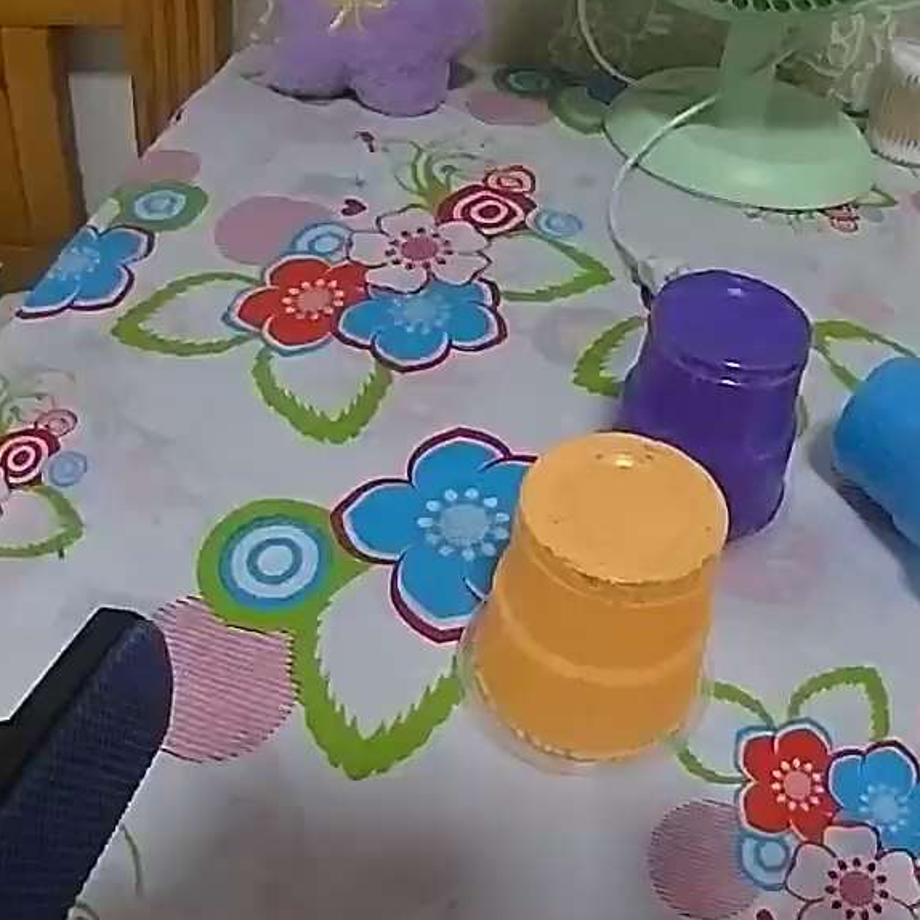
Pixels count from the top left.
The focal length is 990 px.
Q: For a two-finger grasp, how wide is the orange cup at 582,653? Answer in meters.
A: 0.057 m
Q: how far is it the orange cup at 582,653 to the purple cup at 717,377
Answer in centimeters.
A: 10.0 cm
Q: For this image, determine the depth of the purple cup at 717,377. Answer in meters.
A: 0.301 m
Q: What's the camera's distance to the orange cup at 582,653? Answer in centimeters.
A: 24.0 cm
